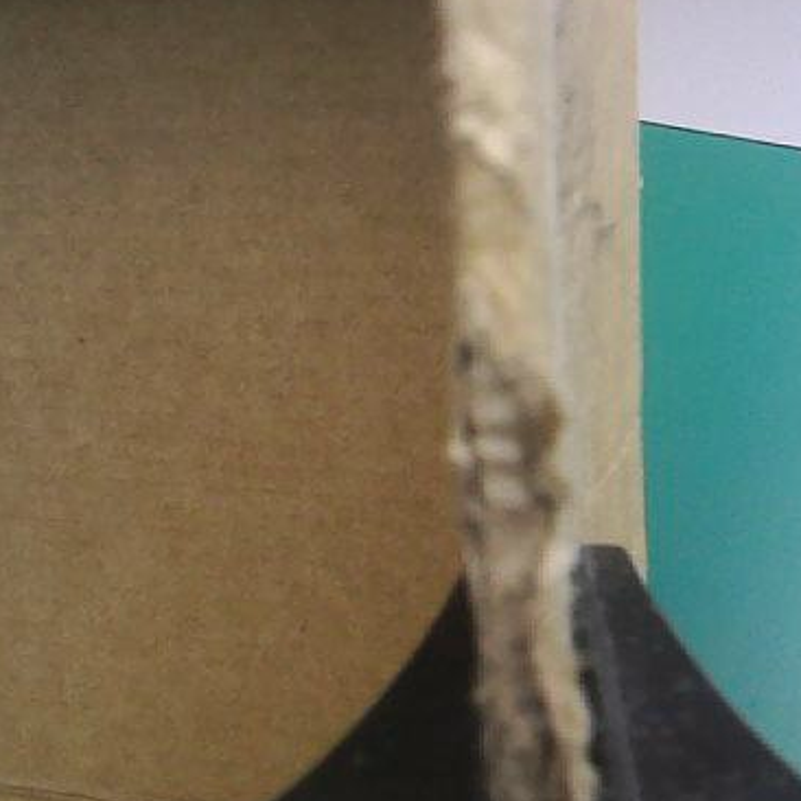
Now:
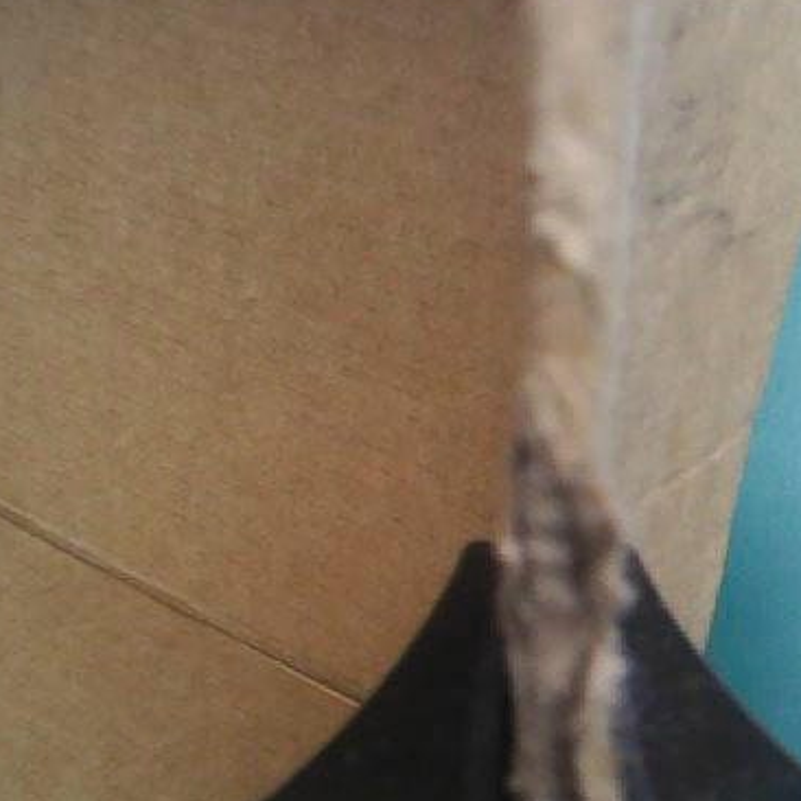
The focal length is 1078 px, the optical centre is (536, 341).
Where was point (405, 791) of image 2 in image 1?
on the gripper
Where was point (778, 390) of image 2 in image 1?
hidden
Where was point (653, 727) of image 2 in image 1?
on the gripper
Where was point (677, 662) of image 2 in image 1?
on the gripper
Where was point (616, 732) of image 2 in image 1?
on the gripper
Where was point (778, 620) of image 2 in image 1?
out of view
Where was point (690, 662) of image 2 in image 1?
on the gripper
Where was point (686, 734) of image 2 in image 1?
on the gripper
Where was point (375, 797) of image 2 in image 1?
on the gripper
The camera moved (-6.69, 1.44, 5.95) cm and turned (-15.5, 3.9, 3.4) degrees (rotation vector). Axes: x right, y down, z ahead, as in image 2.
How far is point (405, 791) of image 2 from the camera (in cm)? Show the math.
In image 1: it moves with the camera, so can't triangulate
Depth ≈ 7.3 cm
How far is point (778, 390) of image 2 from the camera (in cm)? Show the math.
In image 1: hidden, so can't triangulate
Depth ≈ 40.5 cm
